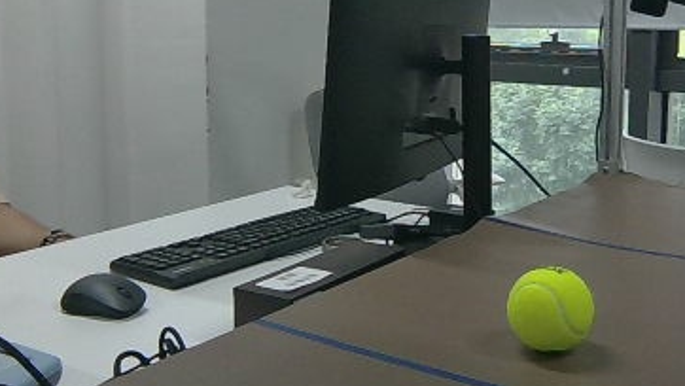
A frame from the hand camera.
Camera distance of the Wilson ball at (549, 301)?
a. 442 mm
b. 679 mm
b
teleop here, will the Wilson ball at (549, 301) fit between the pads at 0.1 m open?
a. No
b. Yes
b
